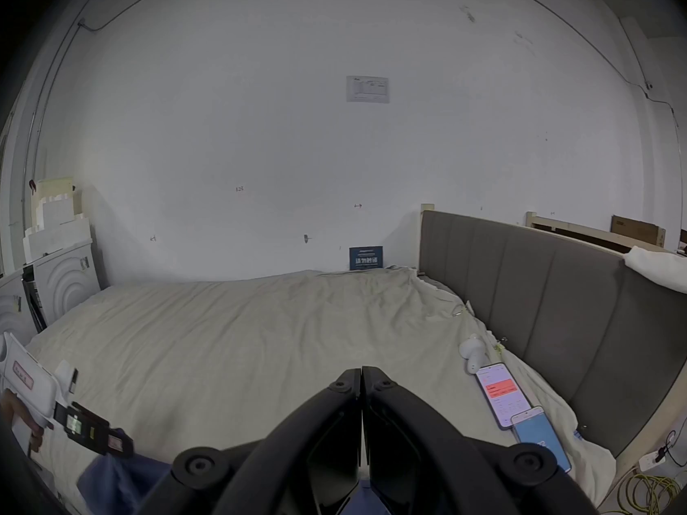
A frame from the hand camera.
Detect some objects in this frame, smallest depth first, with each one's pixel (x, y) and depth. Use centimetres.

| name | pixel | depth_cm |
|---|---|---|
| smartphone | [532, 425] | 27.1 |
| smartphone | [506, 399] | 35.0 |
| white cloth | [178, 367] | 42.1 |
| white plastic device | [473, 349] | 47.5 |
| dark blue sign | [360, 258] | 121.4 |

